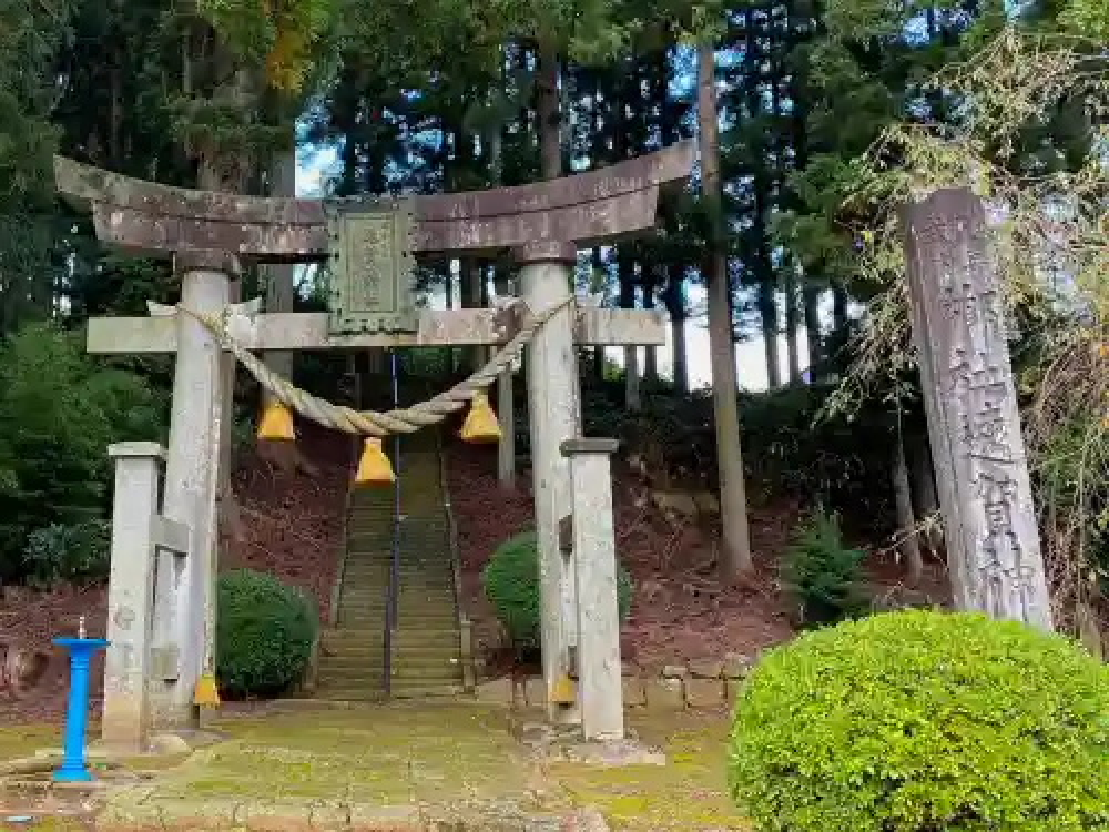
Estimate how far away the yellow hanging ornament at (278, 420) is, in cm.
784.0
